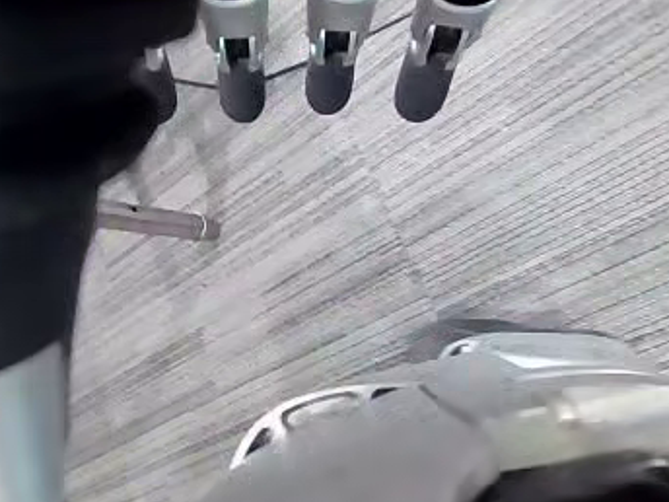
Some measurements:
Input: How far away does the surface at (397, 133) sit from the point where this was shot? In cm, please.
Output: Looks like 68.5 cm.
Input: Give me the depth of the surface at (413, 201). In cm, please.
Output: The surface at (413, 201) sits about 67.0 cm away.
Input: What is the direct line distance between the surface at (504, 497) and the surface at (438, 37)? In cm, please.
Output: They're about 10.2 cm apart.
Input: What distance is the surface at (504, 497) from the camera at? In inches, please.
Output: Approximately 4.8 in.
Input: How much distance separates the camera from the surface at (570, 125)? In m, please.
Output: It's about 0.604 m away.
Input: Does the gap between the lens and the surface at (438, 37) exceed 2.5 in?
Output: Yes
